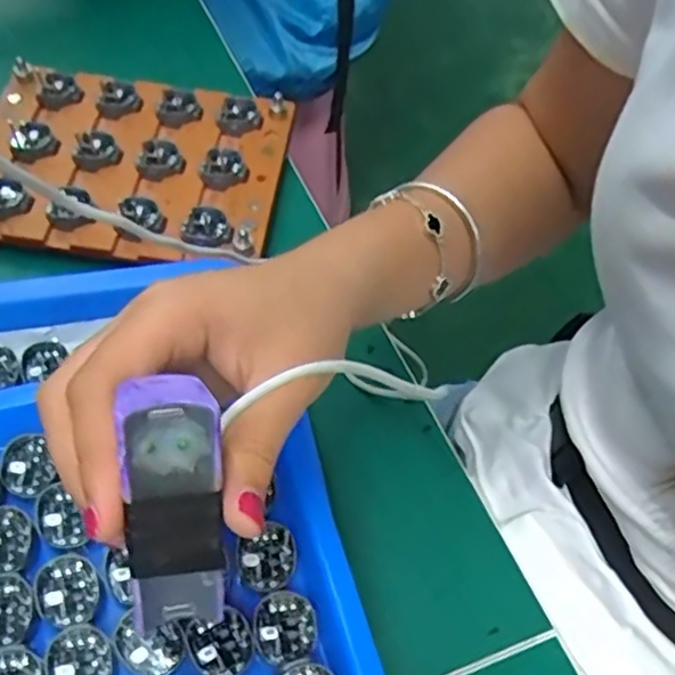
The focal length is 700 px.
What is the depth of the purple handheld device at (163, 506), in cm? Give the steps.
Edge pixels: (165, 373), (187, 620)
Real size ≈ 7.1 cm
Size in the image = √((187 - 165)² + (620 - 373)²) = 248 px
Distance = focal length · real size / size in the image = 700 · 7.1 / 248 = 20.0 cm
